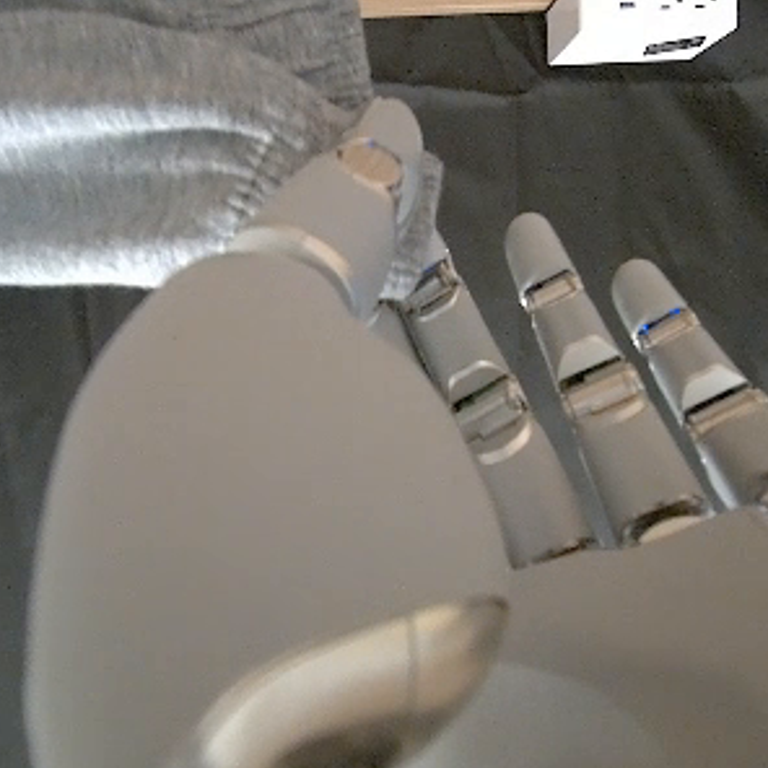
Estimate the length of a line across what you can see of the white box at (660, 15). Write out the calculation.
True size ≈ 15.5 cm
Edge pixels: (545, 18), (737, 13)
Apparent size = √((737 − 545)² + (18 − 13)²) = 192 px
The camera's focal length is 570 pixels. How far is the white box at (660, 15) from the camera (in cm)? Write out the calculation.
Depth = focal length × true size / apparent size = 570 × 15.5 / 192 = 46.0 cm
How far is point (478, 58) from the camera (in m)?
0.521
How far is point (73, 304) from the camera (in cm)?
50.3
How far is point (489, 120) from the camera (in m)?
0.527
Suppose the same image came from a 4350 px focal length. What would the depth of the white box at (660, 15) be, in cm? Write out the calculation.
Depth = focal length × true size / apparent size = 4350 × 15.5 / 192 = 351.2 cm
